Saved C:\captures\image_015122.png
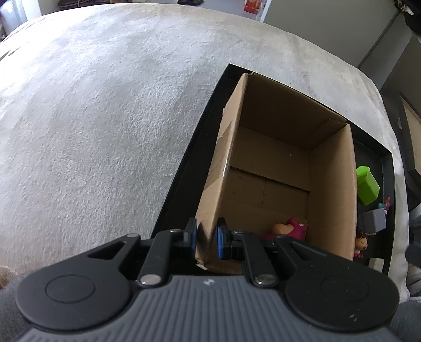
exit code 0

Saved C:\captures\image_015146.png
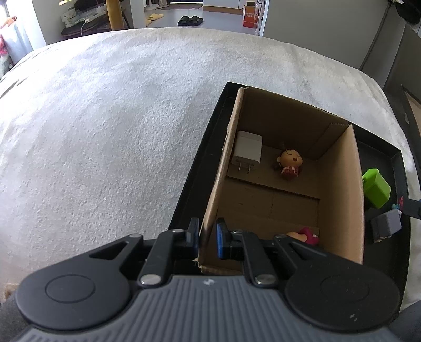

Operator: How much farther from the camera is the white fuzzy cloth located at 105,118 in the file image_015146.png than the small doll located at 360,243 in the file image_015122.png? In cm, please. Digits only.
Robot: 9.3
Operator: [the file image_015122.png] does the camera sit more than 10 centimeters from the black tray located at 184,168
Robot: yes
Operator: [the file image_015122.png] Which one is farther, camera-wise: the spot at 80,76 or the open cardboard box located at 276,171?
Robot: spot at 80,76
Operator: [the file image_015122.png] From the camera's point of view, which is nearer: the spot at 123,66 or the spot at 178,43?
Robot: spot at 123,66
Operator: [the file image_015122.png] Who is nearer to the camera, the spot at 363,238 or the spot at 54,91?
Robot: spot at 363,238
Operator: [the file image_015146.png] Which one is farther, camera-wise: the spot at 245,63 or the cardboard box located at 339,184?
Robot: spot at 245,63
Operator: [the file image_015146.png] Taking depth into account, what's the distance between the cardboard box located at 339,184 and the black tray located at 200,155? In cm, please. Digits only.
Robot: 18.2
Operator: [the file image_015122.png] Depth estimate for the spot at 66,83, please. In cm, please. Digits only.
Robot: 28.0
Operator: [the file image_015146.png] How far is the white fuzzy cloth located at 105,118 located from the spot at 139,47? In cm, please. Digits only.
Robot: 32.7
